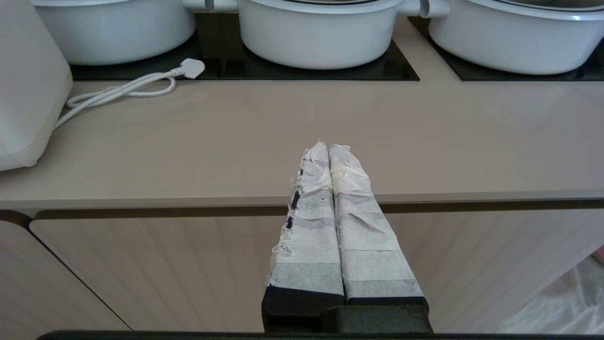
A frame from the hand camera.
> dist the surface at <428, 222> to the surface at <451, 136>? (Unit: meters)
Around 0.138 meters.
> Tell me the distance from the viewpoint to the surface at <451, 136>. (Unit: meters)
Around 0.454 meters.
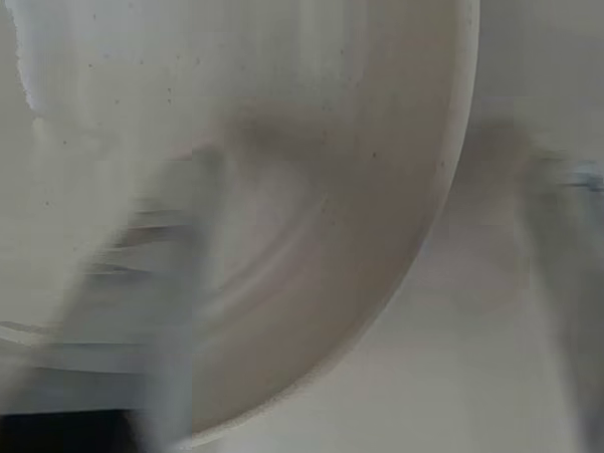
> dist the surface at <270, 230> to the surface at <594, 114>? (Unit: meters)
Around 0.068 meters.
> Tell me the distance from the viewpoint to the surface at <522, 269>. (Unit: meters)
Around 0.143 meters.
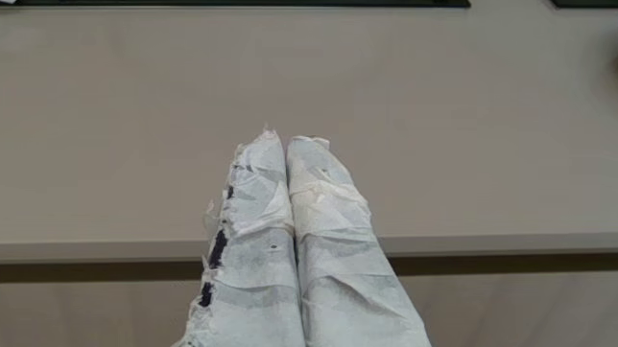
> dist the surface at <64, 238> to the surface at <32, 233>? (Unit: meters)
Around 0.020 meters.
> Tell me the distance from the viewpoint to the surface at <353, 83>. (Unit: meters)
Around 0.490 meters.
